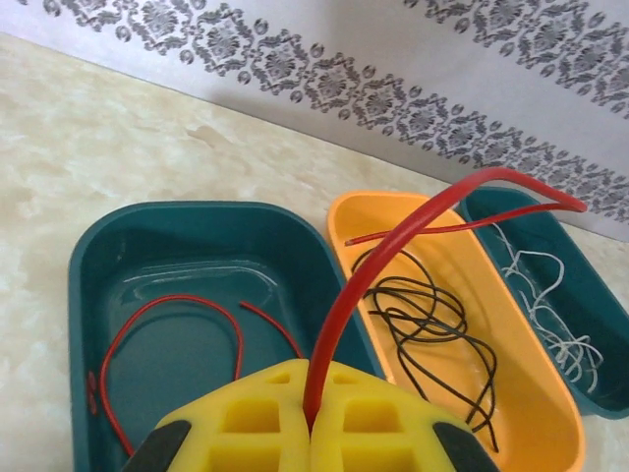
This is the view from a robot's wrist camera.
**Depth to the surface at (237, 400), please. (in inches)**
2.8

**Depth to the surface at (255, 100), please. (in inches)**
16.9

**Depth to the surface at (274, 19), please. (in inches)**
14.3

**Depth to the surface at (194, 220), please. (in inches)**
10.4

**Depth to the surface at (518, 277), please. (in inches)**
18.5

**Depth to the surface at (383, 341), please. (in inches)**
13.0

